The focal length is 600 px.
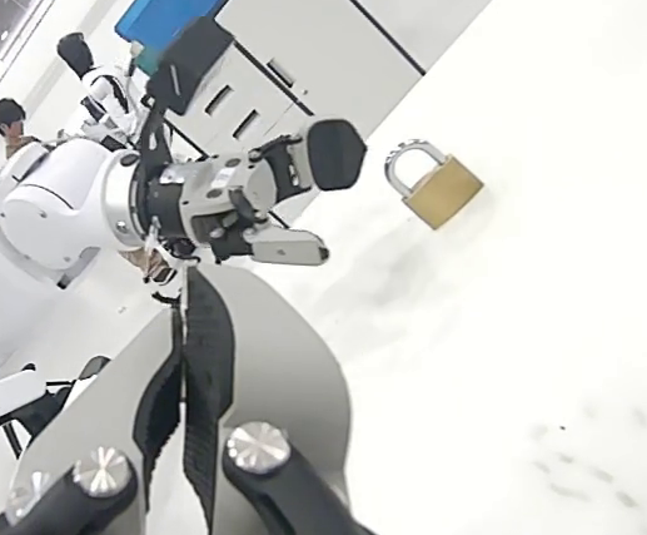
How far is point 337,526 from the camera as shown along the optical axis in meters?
0.077

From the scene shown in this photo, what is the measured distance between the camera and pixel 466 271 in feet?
1.247

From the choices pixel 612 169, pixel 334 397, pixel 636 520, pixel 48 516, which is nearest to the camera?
pixel 48 516

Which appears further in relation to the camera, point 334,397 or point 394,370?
point 394,370

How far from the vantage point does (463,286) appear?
0.372 m

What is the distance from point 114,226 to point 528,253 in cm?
27.5

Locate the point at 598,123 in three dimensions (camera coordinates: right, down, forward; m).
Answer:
(0.147, -0.078, 0.380)

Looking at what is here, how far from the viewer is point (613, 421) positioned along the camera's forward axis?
0.251 meters

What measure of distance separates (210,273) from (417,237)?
34.0cm

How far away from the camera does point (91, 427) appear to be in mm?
91

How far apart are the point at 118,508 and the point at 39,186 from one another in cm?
42.1

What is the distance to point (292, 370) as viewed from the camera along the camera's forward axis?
10.3 cm

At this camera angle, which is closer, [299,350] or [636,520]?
[299,350]

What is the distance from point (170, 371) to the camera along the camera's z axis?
0.107 m

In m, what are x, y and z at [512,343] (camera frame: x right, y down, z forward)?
(0.088, 0.036, 0.315)

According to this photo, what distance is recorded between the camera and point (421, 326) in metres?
0.378

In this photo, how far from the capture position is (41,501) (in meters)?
0.073

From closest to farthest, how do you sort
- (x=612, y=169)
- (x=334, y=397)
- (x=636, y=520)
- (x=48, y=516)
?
(x=48, y=516)
(x=334, y=397)
(x=636, y=520)
(x=612, y=169)

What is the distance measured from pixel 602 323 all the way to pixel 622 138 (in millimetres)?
118

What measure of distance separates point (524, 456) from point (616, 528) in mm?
47

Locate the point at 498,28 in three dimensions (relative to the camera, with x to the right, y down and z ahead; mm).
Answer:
(146, -202, 575)

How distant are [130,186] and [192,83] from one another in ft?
0.315

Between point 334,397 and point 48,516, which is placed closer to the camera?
point 48,516
